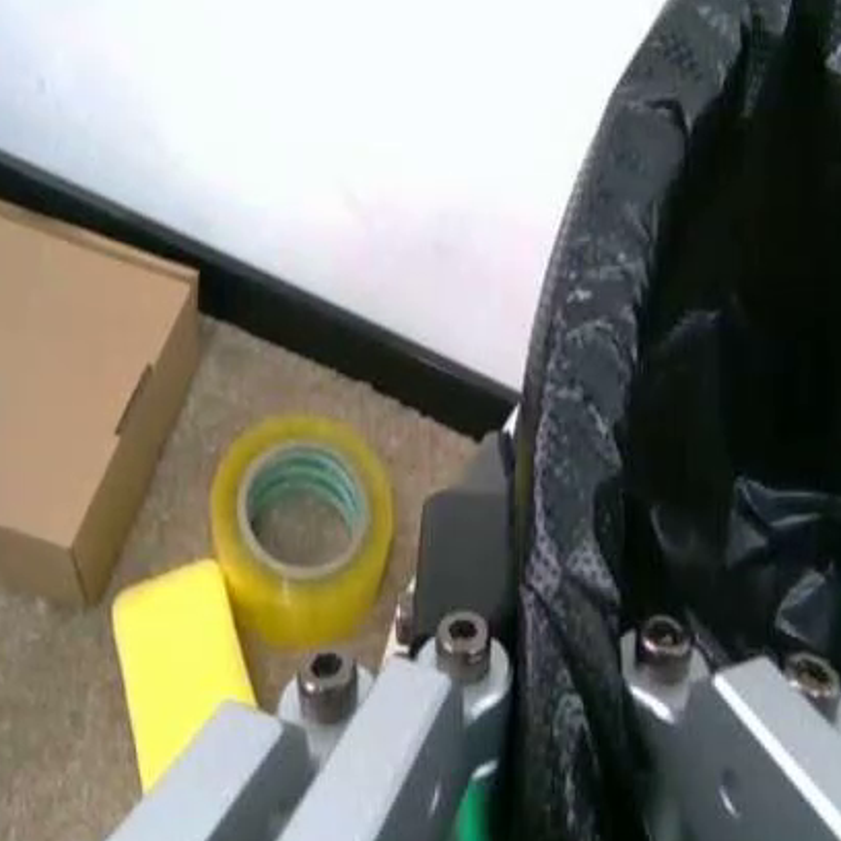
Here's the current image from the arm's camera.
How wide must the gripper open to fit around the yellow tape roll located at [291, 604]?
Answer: 0.118 m
